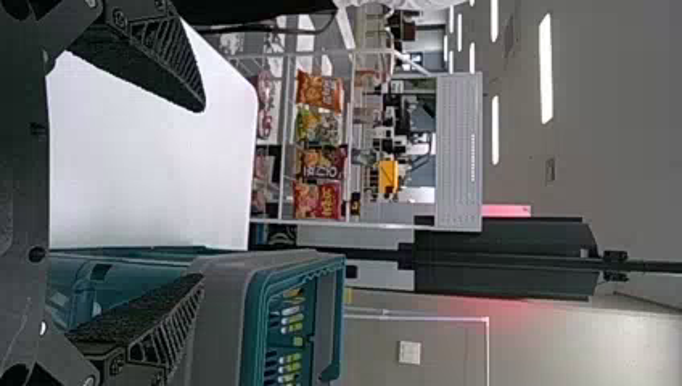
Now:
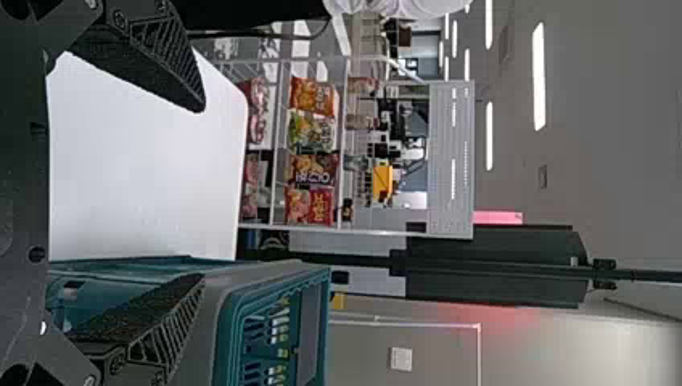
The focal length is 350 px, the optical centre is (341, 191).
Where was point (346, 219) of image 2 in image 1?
[354, 213]
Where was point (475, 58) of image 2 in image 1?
[480, 52]
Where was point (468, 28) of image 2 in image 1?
[473, 21]
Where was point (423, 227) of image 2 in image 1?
[431, 220]
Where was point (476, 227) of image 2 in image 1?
[485, 220]
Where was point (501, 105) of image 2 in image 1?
[506, 99]
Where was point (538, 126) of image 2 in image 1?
[544, 119]
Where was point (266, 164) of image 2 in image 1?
[273, 160]
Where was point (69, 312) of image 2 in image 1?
[100, 295]
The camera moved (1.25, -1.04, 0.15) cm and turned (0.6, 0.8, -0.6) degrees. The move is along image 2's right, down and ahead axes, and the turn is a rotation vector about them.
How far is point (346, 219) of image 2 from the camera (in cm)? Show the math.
Match in image 1: (354, 213)
Lens distortion: small
Corrected for the turn = (354, 213) rotated by (-0.6, -0.8, 0.6) degrees = (349, 217)
Disparity in x = 349 - 346 = 3 px, too small to triangulate
Estimated depth ≈ 139.8 cm
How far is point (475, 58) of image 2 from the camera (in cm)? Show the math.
Match in image 1: (480, 52)
Lens distortion: small
Corrected for the turn = (480, 52) rotated by (-0.6, -0.8, 0.6) degrees = (475, 58)
Disparity in x = 475 - 475 = 0 px, too small to triangulate
Estimated depth ≈ 668.9 cm
